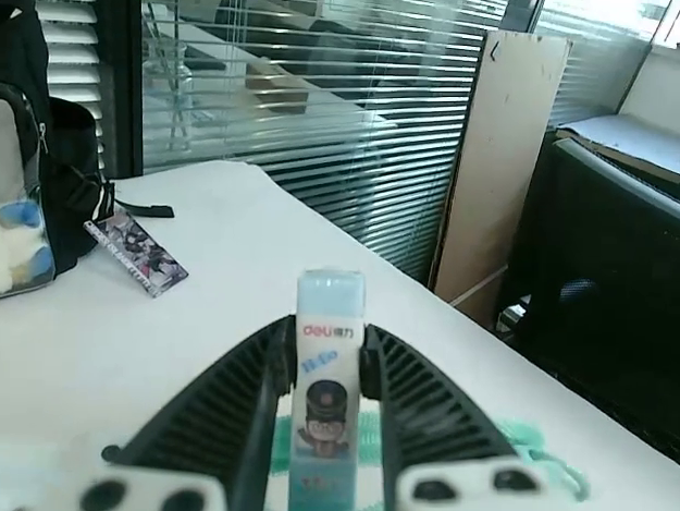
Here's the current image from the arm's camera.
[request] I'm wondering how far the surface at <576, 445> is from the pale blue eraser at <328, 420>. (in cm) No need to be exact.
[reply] 37 centimetres
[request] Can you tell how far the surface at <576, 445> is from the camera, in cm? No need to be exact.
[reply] 42 centimetres
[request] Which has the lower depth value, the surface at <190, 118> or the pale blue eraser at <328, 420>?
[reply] the pale blue eraser at <328, 420>
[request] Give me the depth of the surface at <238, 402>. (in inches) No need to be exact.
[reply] 4 inches
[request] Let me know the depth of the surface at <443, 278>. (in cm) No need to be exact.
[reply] 124 centimetres
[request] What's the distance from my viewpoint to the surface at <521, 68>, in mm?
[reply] 1099 millimetres
